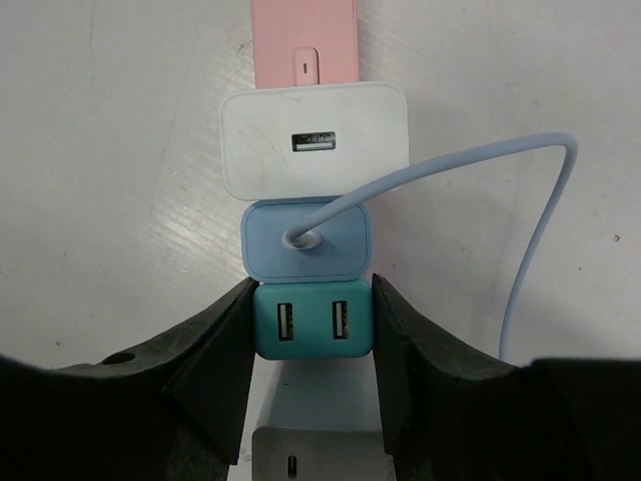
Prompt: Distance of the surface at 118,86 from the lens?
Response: approx. 0.171 m

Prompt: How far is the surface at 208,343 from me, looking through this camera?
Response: approx. 0.087 m

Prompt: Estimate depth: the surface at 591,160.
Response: approx. 0.172 m

